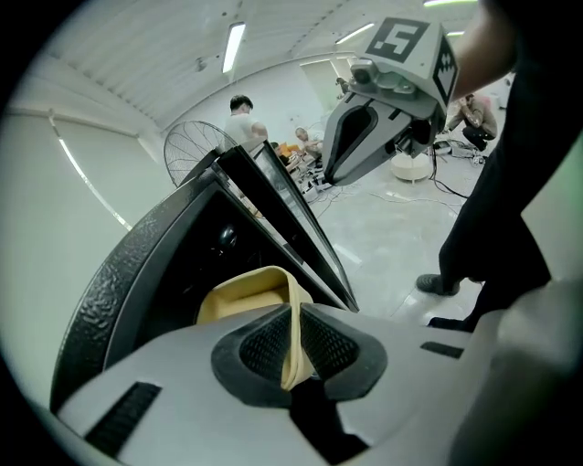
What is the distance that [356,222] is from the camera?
51.63 inches

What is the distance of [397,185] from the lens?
132.5 centimetres

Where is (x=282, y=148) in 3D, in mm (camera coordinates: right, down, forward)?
(-211, -2030, 3006)

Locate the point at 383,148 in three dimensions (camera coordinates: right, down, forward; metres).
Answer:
(0.090, -0.083, 0.108)

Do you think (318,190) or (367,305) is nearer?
(367,305)

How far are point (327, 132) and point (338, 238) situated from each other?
1238 mm

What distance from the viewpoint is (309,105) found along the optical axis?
9.693ft

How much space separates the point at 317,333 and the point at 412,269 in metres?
1.122

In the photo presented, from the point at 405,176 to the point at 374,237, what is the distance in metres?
0.894

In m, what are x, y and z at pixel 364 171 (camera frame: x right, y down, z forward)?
(0.079, -0.068, 0.134)

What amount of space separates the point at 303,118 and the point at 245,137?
9.870 feet

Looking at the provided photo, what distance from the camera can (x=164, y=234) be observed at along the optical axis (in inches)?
3.35

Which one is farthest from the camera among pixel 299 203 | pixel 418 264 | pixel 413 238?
pixel 413 238

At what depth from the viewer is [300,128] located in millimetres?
2308

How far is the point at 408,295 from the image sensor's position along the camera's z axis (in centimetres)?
69.9

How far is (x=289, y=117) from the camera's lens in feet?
9.651

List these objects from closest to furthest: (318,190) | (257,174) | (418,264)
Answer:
1. (257,174)
2. (418,264)
3. (318,190)

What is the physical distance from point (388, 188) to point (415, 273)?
1037 mm

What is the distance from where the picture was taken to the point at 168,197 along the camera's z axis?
10.4cm

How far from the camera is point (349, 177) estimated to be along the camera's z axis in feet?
0.455

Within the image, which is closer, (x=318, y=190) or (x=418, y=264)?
(x=418, y=264)

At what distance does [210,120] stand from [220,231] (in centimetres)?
381.8
